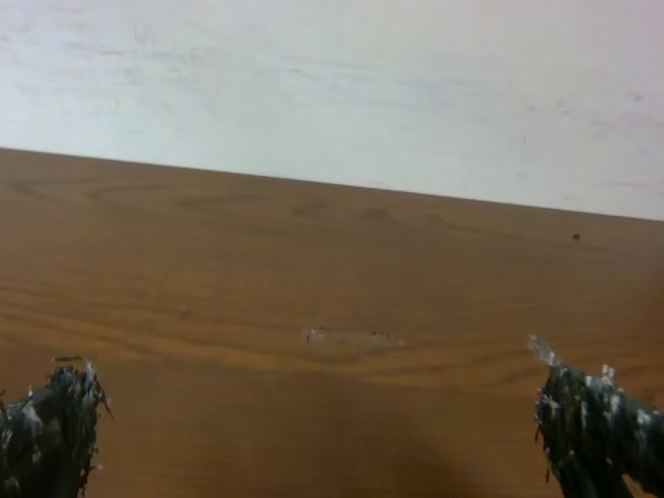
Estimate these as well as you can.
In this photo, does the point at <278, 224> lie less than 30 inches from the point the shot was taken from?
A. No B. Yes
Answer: B.
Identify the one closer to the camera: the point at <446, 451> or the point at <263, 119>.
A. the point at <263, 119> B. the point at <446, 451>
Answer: B.
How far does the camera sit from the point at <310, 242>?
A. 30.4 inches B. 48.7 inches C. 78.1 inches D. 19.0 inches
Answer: D.
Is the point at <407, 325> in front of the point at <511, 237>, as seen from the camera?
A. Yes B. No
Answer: A.
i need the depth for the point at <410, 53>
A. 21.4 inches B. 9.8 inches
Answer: A.
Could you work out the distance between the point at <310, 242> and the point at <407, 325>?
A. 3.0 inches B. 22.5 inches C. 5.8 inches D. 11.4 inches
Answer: C.
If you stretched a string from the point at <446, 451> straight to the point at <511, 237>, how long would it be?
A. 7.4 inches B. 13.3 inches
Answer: B.
